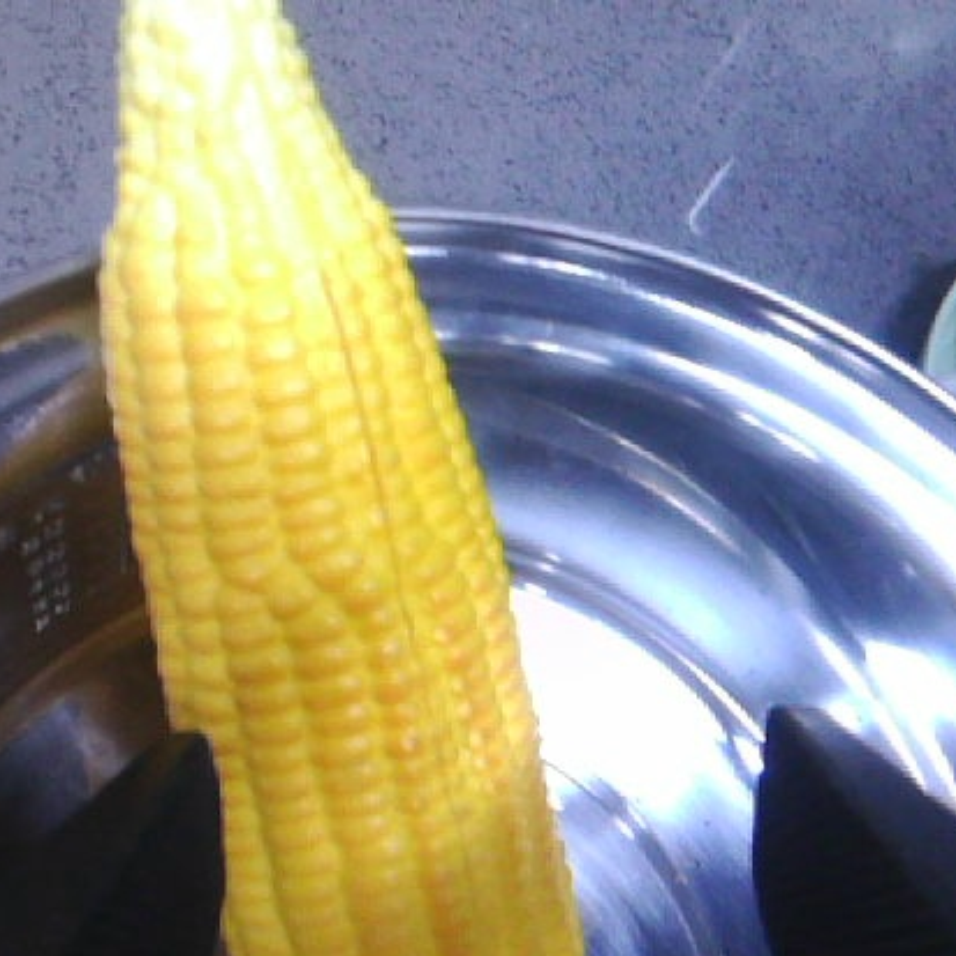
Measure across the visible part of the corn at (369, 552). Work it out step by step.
Real size ≈ 4.2 cm
Endpoints: (150, 598), (494, 527)
Size in pixels = √((494 - 150)² + (598 - 527)²) = 351 px
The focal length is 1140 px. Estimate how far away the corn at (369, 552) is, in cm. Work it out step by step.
Depth = focal length · real size / size in pixels = 1140 · 4.2 / 351 = 13.6 cm
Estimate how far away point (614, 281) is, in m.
0.188
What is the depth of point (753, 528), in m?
0.207
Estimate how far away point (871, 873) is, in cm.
9.1
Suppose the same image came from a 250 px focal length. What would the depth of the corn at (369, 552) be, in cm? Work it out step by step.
Depth = focal length · real size / size in pixels = 250 · 4.2 / 351 = 3.0 cm
